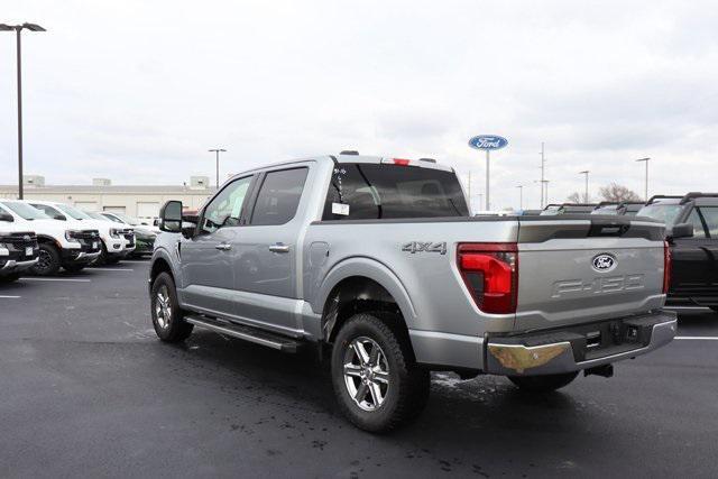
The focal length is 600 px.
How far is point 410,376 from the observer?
3.71 m

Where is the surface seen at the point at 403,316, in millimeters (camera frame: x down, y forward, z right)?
(490, 3795, 281)

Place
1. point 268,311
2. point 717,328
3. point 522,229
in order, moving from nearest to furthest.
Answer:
1. point 522,229
2. point 268,311
3. point 717,328

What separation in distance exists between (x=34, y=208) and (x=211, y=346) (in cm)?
1002

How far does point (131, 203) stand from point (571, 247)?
6853cm

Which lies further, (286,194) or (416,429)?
(286,194)

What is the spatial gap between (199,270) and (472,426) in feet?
10.4

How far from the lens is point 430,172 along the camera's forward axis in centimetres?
537

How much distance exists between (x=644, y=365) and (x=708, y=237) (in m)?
3.34

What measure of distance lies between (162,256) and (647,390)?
5.12m

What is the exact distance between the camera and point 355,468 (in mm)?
3410

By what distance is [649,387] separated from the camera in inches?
199

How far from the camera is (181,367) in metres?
5.64

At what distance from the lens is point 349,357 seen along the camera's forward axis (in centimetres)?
414

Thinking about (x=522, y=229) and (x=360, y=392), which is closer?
(x=522, y=229)

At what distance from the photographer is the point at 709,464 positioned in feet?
11.3

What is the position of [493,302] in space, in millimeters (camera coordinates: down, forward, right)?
(342, 3264, 730)

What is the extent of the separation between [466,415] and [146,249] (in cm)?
1667

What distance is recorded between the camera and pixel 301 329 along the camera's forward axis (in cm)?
462

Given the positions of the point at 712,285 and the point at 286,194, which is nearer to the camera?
the point at 286,194

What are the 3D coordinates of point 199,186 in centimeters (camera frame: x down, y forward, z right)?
(-614, 6975, -1862)

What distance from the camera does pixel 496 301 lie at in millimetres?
3260

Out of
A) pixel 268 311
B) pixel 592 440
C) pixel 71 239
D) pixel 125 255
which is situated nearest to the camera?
pixel 592 440
